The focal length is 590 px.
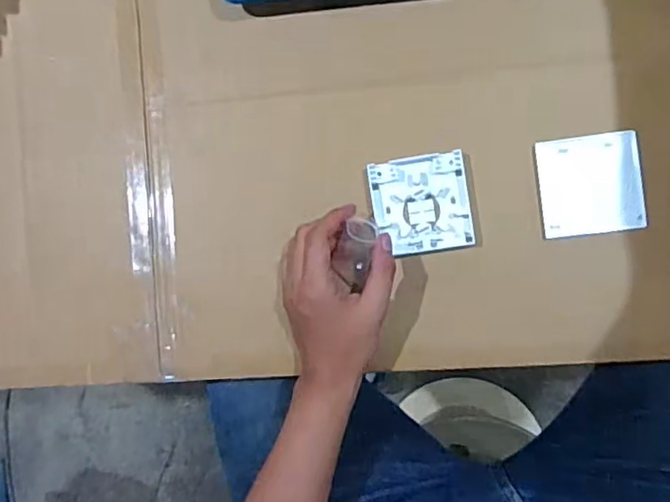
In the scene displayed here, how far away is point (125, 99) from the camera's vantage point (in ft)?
1.96

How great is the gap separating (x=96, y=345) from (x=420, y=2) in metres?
0.46

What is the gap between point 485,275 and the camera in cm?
59.8

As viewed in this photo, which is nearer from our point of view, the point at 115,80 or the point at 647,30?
the point at 647,30

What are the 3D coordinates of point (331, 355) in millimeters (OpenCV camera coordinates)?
(-3, 88, 497)

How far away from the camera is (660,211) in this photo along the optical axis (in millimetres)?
524

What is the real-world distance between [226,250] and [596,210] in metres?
0.35

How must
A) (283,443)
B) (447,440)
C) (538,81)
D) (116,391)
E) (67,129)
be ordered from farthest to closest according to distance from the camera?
(116,391), (447,440), (67,129), (538,81), (283,443)

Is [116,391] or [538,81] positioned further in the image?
[116,391]

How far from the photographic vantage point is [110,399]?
4.505 feet

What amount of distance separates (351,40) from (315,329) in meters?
0.28

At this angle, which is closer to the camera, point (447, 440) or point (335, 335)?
point (335, 335)

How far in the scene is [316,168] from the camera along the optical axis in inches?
23.40

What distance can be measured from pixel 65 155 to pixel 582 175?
50.4 cm

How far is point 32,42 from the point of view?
0.62 m

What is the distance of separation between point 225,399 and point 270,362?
8.2 centimetres

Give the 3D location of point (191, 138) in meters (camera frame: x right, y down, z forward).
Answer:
(-0.139, -0.109, 0.582)

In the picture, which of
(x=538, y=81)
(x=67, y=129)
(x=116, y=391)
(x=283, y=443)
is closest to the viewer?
(x=283, y=443)

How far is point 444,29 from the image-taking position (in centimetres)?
56.0

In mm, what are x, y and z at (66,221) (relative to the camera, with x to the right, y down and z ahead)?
(-274, -30, 615)

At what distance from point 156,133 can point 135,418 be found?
975 millimetres

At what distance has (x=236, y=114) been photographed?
581 mm

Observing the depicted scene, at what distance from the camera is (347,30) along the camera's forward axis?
1.849 feet
